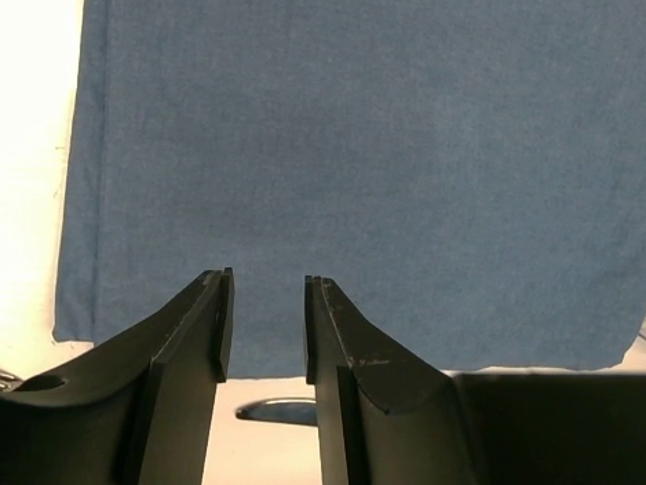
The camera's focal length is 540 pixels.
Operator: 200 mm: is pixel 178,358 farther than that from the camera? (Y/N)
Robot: N.
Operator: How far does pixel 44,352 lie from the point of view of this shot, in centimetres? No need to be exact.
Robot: 33
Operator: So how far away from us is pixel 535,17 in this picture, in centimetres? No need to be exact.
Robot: 37
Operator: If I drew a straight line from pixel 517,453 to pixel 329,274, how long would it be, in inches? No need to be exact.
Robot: 14
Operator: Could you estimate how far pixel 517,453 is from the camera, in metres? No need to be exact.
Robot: 0.03
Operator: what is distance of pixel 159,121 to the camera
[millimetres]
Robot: 305
